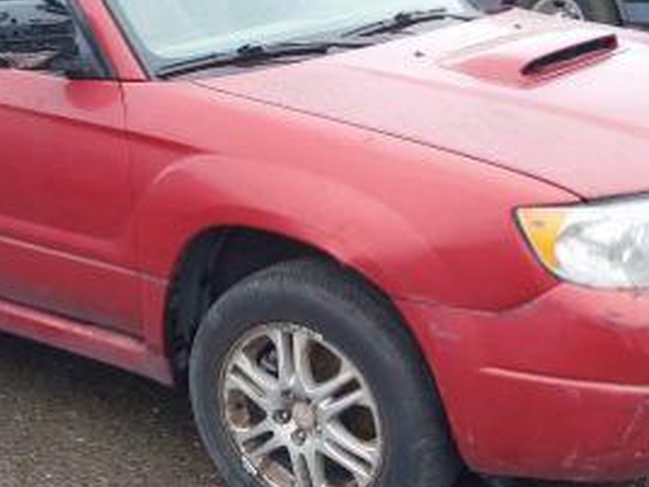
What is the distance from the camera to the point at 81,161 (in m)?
3.51

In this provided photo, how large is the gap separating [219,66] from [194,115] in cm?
28

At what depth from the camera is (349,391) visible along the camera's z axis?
3195 mm

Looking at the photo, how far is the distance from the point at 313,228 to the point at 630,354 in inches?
31.1

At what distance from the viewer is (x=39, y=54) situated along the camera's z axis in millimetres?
3527

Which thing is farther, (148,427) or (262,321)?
(148,427)

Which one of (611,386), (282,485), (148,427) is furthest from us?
(148,427)

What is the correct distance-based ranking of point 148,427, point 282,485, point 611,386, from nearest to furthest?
point 611,386, point 282,485, point 148,427

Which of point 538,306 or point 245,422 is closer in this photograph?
point 538,306

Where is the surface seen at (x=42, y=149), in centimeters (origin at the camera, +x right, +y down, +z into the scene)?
(-81, -27, 358)

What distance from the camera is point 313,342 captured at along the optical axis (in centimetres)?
322

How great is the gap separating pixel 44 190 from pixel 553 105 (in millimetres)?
1455

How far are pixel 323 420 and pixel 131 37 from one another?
1.19 meters

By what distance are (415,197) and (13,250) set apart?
4.71 ft

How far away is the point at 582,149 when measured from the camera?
9.79 ft

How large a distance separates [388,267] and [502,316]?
29cm

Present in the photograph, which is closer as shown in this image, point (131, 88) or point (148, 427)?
point (131, 88)

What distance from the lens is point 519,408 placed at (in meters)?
2.89

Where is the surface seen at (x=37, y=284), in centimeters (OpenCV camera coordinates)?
(-87, 12, 377)

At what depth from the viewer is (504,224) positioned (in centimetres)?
282

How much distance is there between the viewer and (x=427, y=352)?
9.74 ft

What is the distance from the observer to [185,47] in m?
3.56

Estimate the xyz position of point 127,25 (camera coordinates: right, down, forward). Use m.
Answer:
(-0.55, -0.61, 3.51)
